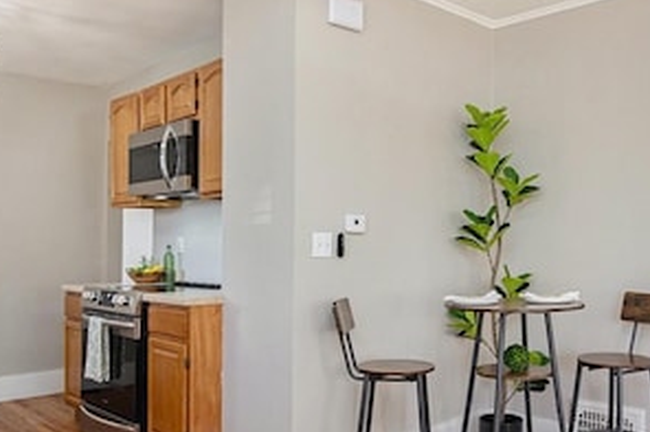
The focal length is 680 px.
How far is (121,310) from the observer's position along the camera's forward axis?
3950 millimetres

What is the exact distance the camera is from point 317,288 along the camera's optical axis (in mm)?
3158

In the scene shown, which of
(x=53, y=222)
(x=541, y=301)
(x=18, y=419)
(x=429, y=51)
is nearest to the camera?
(x=541, y=301)

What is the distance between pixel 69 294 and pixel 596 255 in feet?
11.7

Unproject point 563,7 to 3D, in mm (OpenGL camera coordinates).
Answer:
(1329, 1153, -3701)

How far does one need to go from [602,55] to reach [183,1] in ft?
7.58

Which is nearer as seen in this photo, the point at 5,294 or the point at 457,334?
the point at 457,334

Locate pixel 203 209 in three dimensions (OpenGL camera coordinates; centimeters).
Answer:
(-84, 4, -493)

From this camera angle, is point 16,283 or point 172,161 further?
point 16,283

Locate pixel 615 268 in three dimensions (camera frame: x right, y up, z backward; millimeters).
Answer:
(1532, -278, -3433)

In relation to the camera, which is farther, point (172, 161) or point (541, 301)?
point (172, 161)

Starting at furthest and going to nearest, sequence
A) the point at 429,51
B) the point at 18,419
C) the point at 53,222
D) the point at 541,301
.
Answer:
the point at 53,222
the point at 18,419
the point at 429,51
the point at 541,301

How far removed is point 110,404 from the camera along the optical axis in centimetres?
398

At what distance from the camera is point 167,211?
17.6 ft

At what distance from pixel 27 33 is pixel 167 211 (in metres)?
1.54

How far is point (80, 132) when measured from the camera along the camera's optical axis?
5.88 m

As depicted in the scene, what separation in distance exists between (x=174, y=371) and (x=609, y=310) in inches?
89.3

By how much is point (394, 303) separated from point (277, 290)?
666mm

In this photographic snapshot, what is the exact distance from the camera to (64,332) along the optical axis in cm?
534

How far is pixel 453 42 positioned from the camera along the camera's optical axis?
3.84 metres

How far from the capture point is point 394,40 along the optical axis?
3532 mm

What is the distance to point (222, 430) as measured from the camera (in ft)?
11.4

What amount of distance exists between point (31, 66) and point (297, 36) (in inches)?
120
